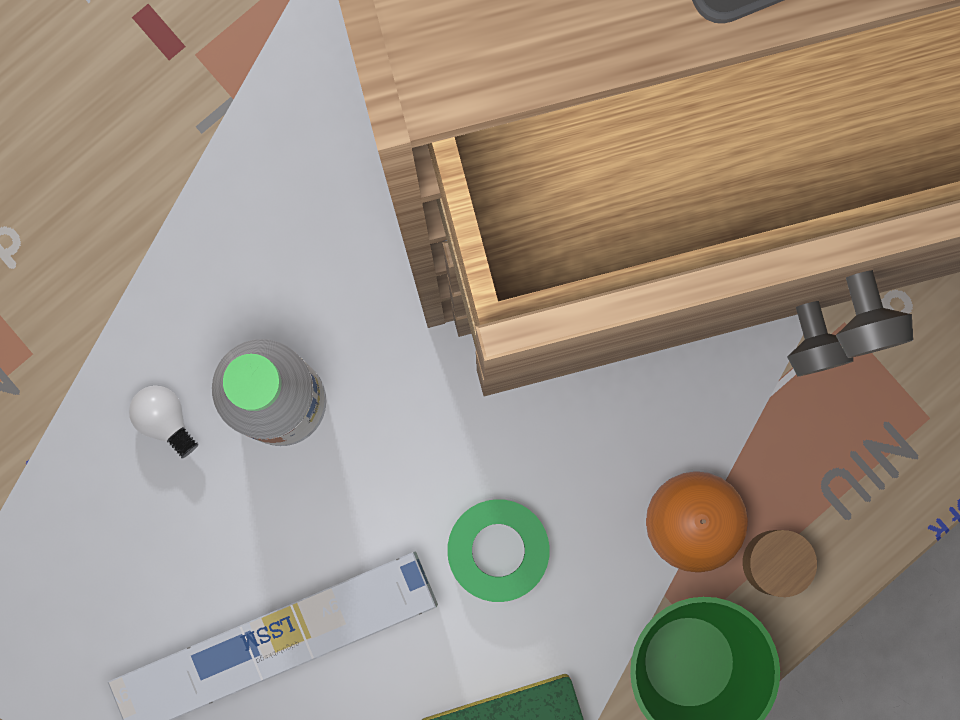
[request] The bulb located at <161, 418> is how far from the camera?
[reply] 112.5 cm
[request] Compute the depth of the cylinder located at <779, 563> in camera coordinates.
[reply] 111.3 cm
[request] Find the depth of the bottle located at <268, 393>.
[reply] 100.5 cm
